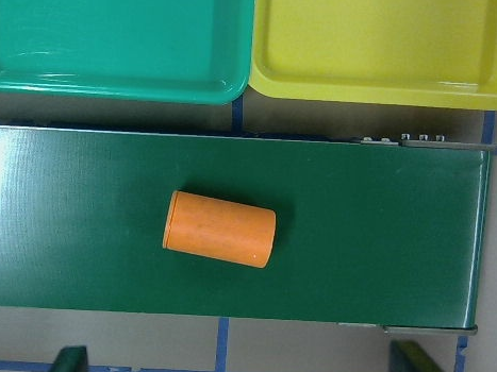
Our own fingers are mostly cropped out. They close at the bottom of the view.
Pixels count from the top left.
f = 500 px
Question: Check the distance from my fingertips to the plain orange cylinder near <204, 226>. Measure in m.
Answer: Around 0.215 meters.

